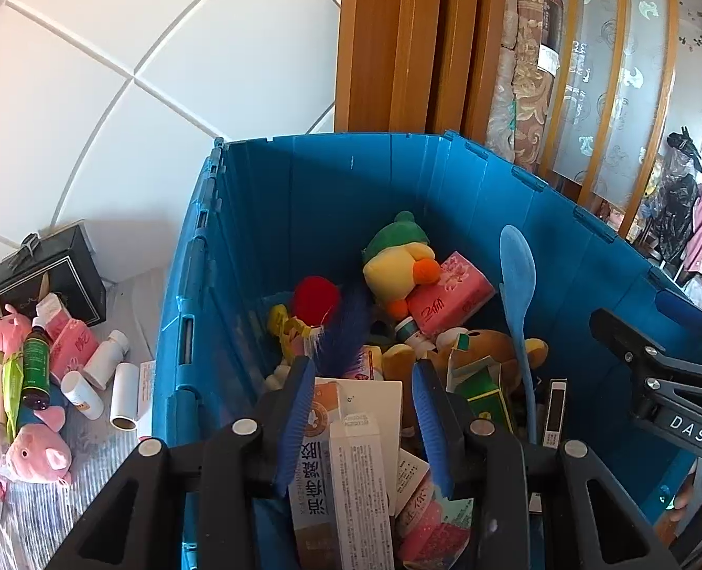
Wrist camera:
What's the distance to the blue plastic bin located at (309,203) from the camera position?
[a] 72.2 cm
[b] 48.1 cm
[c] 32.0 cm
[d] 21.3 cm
[b] 48.1 cm
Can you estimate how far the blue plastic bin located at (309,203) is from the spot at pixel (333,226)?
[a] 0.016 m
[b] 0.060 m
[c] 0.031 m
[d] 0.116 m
[b] 0.060 m
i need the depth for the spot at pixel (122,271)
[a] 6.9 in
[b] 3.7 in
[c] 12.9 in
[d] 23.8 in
[d] 23.8 in
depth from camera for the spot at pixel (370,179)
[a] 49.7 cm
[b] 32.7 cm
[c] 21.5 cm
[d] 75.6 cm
[a] 49.7 cm
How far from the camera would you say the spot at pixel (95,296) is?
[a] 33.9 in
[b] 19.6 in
[b] 19.6 in
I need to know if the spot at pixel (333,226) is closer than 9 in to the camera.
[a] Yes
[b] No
[b] No
